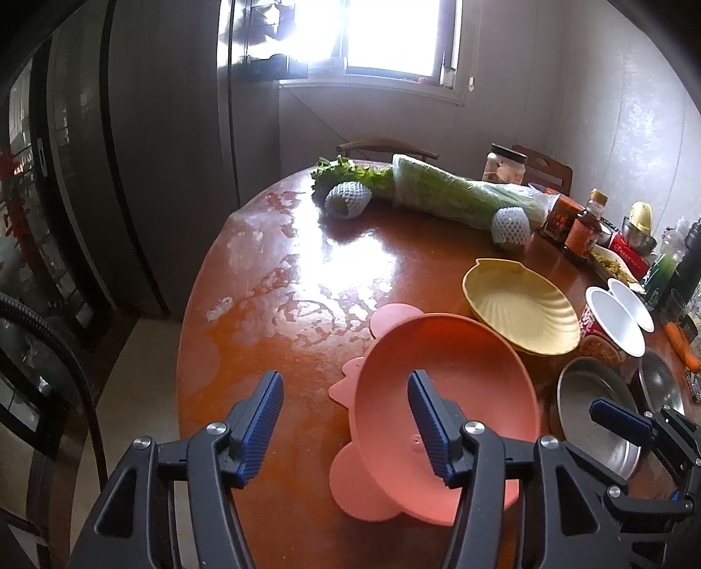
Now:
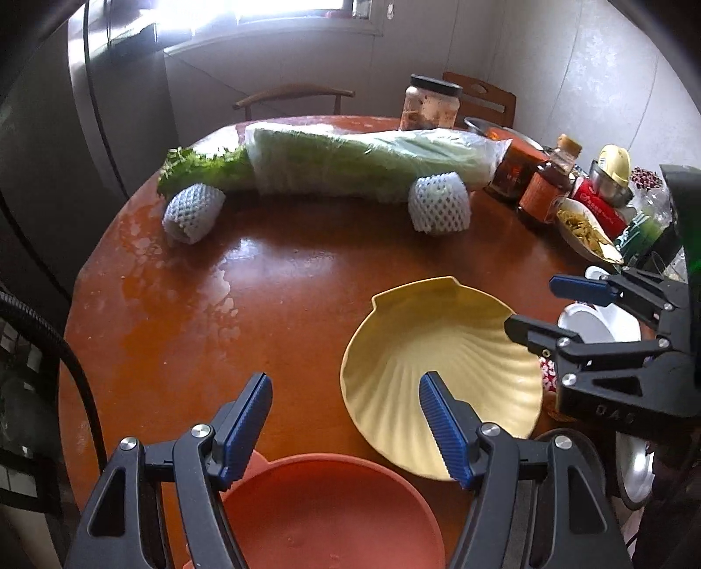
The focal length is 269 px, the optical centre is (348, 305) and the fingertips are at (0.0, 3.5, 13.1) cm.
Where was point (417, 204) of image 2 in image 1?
[497, 225]
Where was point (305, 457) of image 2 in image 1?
[450, 316]
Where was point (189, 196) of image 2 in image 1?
[352, 186]
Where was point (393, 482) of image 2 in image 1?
[501, 344]
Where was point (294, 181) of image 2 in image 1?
[419, 200]
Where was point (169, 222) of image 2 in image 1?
[334, 198]
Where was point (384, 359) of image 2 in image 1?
[481, 297]
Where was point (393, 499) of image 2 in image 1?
[500, 360]
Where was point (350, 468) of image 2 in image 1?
[476, 330]
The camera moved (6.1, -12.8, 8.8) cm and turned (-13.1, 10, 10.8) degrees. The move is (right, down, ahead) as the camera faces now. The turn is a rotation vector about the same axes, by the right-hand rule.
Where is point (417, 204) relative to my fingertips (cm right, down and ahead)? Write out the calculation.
Same point in image 1: (497, 225)
Lens distortion: too large to triangulate
Depth ≈ 23.7 cm
Right of the camera ≈ 6.6 cm
Down from the camera ≈ -9.6 cm
From the fingertips = (right, down, depth) - fingertips = (6.6, -9.6, 23.7) - (0.0, 3.5, 13.1) = (6.6, -13.1, 10.6) cm
Between the fingers? no
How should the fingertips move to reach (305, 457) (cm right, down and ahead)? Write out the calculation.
Same point in image 1: (450, 316)
Lens distortion: too large to triangulate
Depth ≈ 12.2 cm
Right of the camera ≈ -2.2 cm
Down from the camera ≈ 7.8 cm
From the fingertips = (right, down, depth) - fingertips = (-2.2, 7.8, 12.2) - (0.0, 3.5, 13.1) = (-2.2, 4.3, -0.9) cm
Between the fingers? no
